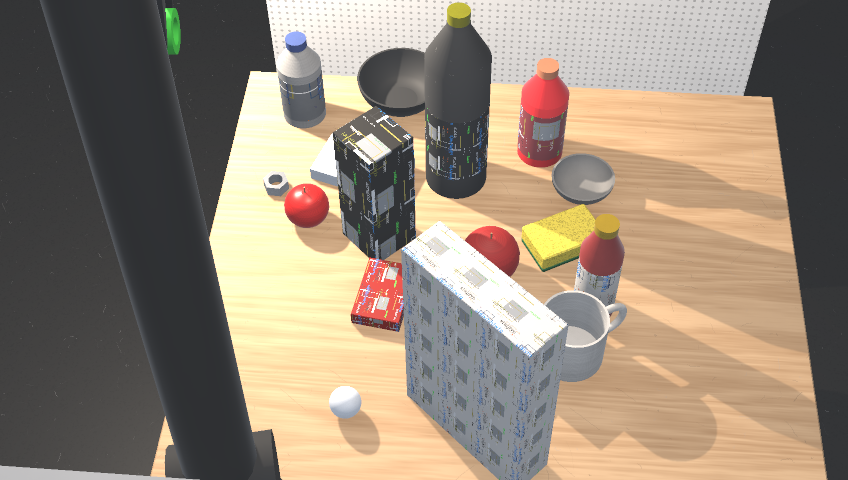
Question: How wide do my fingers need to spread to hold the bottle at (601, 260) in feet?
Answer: 0.2

